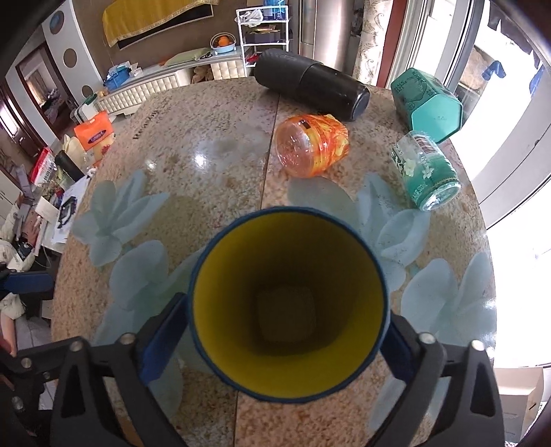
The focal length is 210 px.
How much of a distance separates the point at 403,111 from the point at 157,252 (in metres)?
0.39

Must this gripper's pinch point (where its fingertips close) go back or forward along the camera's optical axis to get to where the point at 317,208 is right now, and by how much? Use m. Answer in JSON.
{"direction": "forward", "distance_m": 0.087}

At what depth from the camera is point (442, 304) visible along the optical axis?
0.17 metres

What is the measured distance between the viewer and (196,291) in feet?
0.24

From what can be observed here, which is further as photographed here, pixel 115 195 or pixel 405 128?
pixel 405 128

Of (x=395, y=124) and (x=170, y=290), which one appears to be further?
(x=395, y=124)

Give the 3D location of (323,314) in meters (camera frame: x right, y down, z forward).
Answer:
(0.036, 0.062, 0.153)

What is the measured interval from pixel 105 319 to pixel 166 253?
0.395 feet

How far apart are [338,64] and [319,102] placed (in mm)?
1361

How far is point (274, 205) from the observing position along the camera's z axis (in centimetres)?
22.0

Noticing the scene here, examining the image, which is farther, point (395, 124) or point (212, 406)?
point (395, 124)

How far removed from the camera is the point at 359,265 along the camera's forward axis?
0.283ft

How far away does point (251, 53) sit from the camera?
1.22m

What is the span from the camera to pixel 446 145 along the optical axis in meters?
0.26

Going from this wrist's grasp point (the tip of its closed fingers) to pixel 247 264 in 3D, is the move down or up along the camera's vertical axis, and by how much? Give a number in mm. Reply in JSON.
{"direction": "up", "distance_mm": 19}

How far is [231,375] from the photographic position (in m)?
0.06

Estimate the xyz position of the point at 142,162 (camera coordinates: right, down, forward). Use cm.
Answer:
(-20.6, -11.0, 26.1)

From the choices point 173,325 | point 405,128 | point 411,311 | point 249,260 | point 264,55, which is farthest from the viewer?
point 405,128

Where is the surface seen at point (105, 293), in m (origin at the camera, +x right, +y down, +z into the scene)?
(-0.207, 0.072, 0.185)

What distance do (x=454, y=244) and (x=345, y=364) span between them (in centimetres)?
23.0

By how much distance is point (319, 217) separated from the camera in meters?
0.08

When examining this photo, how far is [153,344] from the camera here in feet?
0.22

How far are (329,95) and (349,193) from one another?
0.468 ft

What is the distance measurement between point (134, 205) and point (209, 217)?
119mm

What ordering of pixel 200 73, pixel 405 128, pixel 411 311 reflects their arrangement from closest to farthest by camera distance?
pixel 411 311 < pixel 405 128 < pixel 200 73

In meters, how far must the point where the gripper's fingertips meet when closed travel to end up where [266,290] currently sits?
0.06

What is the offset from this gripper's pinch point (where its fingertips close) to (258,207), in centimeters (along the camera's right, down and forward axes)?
(-2.1, -6.5, 9.0)
